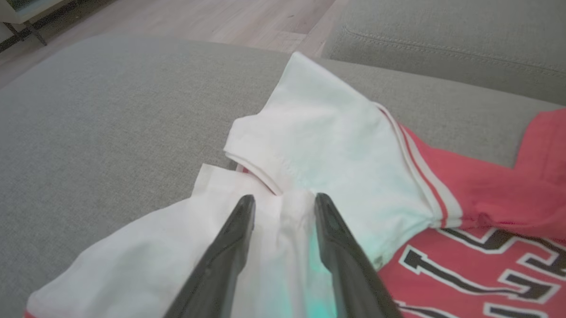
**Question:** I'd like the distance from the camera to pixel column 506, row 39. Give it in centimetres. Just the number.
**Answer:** 30.7

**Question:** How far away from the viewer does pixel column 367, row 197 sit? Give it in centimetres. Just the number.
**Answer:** 12.9

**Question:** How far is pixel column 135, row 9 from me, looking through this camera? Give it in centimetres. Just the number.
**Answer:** 151.3

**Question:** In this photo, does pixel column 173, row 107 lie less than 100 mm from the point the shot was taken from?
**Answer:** nope

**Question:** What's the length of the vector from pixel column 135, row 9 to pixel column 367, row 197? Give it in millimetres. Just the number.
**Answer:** 1945

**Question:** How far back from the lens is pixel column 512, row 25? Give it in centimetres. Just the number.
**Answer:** 31.3

